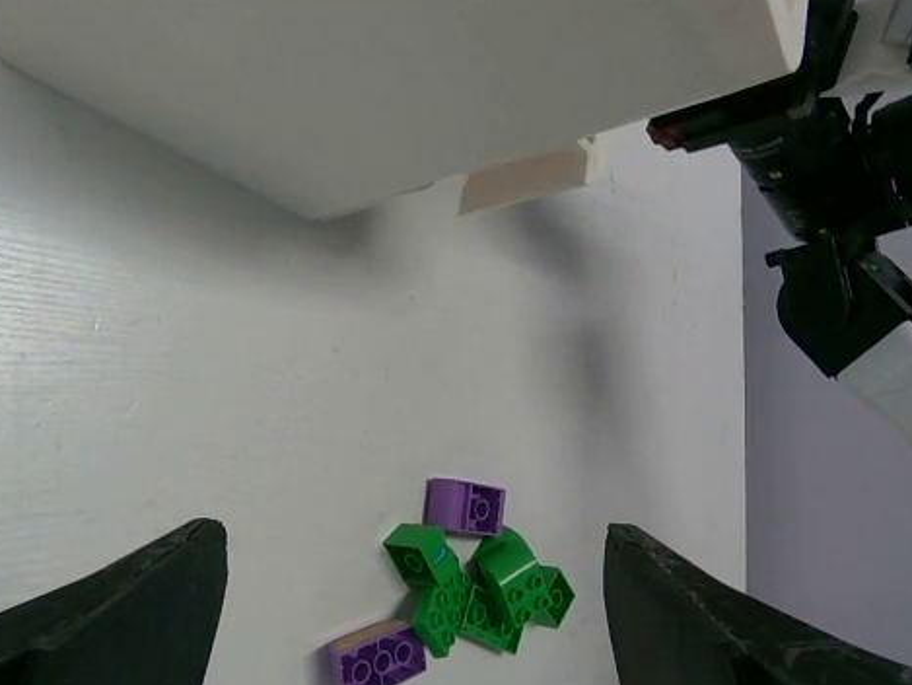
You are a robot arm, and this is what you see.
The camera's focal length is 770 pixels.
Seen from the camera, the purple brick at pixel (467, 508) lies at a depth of 48 cm.
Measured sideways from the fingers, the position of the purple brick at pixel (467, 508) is 2 cm right.
